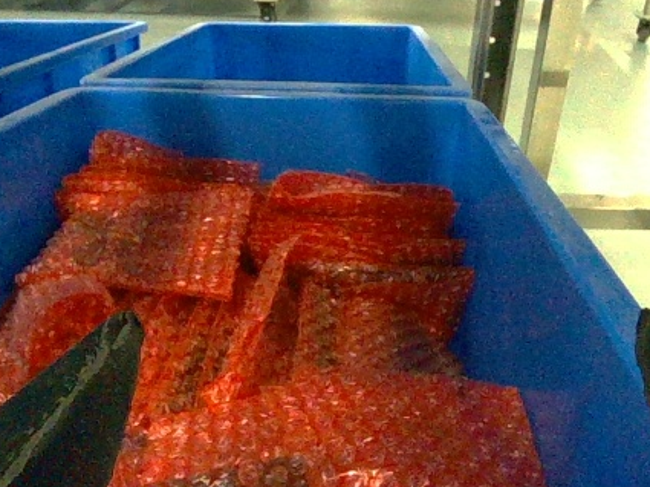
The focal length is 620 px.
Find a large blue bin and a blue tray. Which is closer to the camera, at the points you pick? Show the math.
Large blue bin: pixel (236, 55), depth ≈ 96.9 cm
Blue tray: pixel (569, 322), depth ≈ 23.1 cm
Compare the depths: 23.1 < 96.9
Closer: blue tray
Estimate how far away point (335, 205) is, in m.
0.43
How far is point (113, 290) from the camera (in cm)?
37.1
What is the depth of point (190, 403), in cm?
28.4
